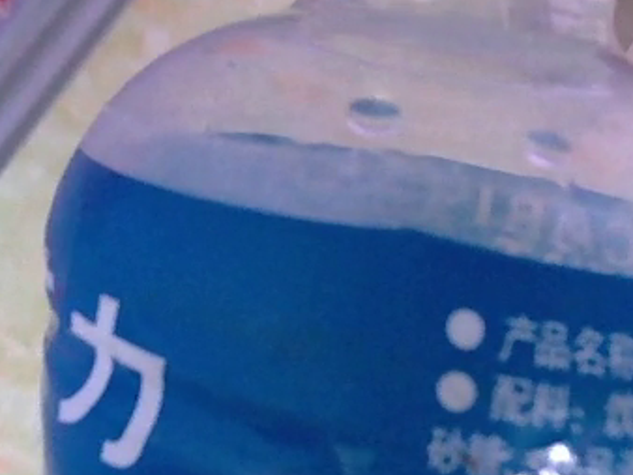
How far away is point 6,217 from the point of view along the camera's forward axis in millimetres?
347

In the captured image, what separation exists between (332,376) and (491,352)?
1.1 centimetres

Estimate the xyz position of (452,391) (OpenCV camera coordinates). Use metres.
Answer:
(0.009, 0.010, 0.050)

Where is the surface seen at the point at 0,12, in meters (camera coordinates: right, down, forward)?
(-0.175, -0.126, 0.416)

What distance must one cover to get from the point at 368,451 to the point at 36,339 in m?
0.308

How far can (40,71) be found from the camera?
0.401 m

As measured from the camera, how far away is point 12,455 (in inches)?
12.25

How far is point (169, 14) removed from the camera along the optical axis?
400 mm

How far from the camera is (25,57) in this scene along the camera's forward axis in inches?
16.16

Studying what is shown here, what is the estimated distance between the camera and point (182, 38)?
0.395 meters

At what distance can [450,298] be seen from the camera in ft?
0.166

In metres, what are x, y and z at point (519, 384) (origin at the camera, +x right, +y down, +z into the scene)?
(0.014, 0.010, 0.050)

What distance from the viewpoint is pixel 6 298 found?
1.101 feet

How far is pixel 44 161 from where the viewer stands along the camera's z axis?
1.182 feet
